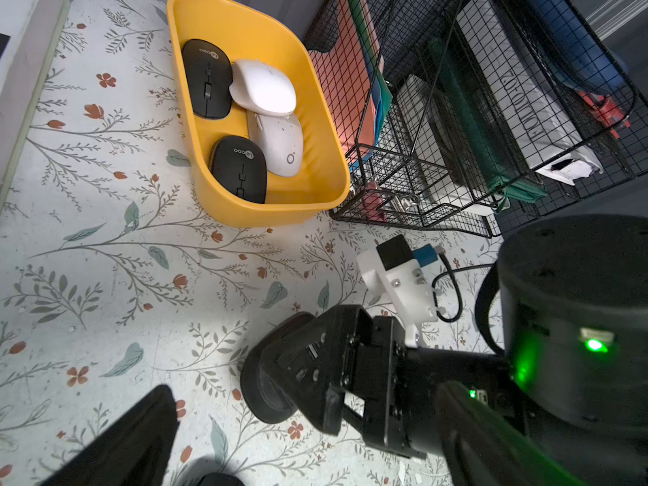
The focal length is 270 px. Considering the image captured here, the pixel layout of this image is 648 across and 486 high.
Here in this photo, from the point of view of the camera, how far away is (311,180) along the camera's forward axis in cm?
33.1

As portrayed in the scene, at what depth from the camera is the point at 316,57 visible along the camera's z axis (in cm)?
44.6

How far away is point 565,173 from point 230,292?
0.49 m

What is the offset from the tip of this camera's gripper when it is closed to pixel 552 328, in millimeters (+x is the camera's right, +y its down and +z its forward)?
(85, -23, 4)

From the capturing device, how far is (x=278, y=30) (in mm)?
331

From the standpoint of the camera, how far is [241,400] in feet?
0.73

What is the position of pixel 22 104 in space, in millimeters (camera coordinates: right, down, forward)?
(-236, -101, 194)

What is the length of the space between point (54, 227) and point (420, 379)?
0.27 m

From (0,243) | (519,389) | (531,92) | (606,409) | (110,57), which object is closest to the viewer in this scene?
(606,409)

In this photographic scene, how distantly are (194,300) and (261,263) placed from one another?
7.3 cm

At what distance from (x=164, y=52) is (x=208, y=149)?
0.423 feet

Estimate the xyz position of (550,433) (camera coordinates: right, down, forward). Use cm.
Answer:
(9.5, 7.5, 12.3)

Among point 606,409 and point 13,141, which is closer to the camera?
point 606,409

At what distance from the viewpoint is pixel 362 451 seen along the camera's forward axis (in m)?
0.27

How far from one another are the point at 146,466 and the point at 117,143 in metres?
0.26

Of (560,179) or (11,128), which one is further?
(560,179)

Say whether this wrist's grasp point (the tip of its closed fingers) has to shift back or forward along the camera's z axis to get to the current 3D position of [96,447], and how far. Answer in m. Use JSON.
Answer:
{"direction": "back", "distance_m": 0.033}

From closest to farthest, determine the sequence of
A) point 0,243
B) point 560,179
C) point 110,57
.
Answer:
point 0,243 → point 110,57 → point 560,179

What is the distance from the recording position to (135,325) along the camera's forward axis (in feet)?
0.65

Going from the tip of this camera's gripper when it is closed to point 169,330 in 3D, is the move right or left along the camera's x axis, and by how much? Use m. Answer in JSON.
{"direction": "left", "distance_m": 0.118}

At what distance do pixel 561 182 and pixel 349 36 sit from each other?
0.40m

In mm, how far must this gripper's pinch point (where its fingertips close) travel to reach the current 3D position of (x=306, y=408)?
59

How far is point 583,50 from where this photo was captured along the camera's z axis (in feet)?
1.05

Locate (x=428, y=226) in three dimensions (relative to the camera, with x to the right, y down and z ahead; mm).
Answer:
(167, -25, 456)

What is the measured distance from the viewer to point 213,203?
22.6 cm

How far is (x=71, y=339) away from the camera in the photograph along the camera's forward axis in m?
0.17

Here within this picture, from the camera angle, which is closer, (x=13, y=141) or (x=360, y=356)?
(x=360, y=356)
